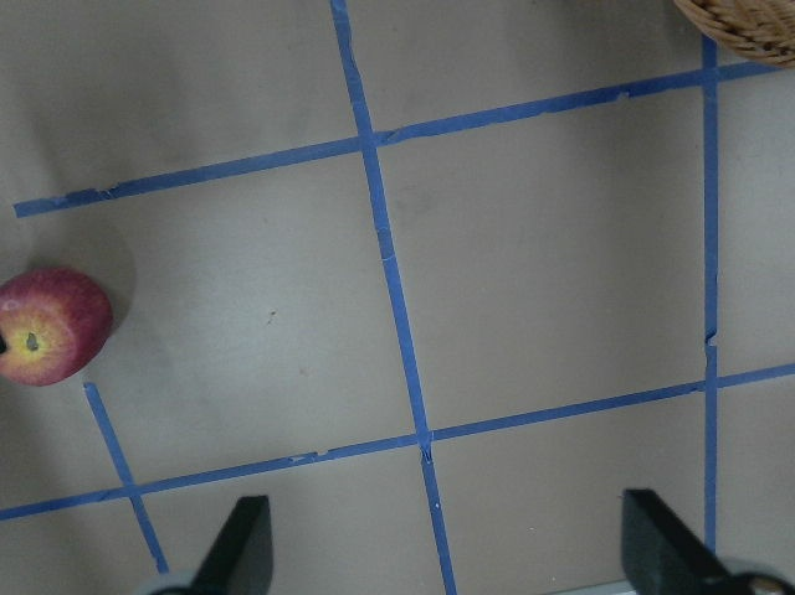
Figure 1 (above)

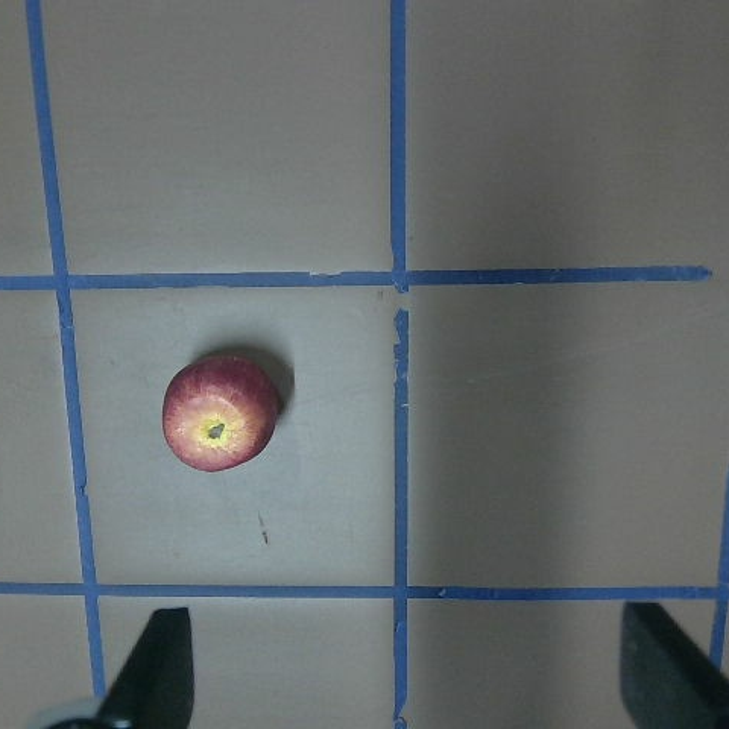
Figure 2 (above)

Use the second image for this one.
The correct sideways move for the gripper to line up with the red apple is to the left.
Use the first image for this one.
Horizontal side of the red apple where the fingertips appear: right
